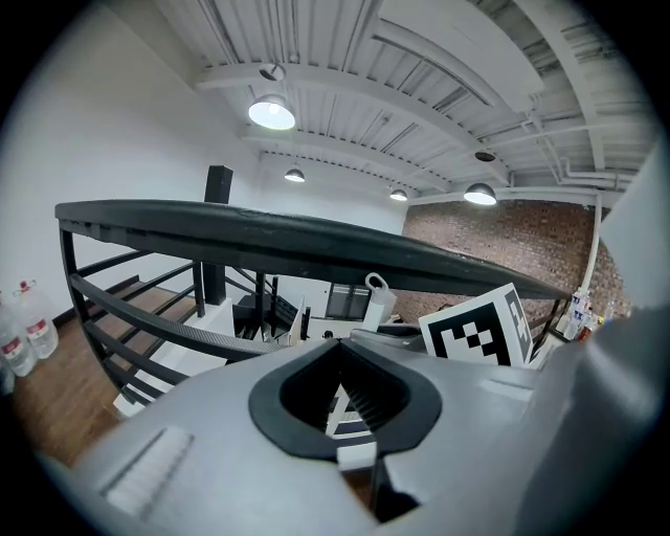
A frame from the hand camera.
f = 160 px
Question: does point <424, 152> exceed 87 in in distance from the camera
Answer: Yes.

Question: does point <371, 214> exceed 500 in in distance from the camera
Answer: No.

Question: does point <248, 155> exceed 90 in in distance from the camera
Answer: Yes.

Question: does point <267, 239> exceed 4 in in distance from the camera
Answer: Yes.

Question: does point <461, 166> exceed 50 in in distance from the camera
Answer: Yes.

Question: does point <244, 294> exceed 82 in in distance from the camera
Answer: Yes.

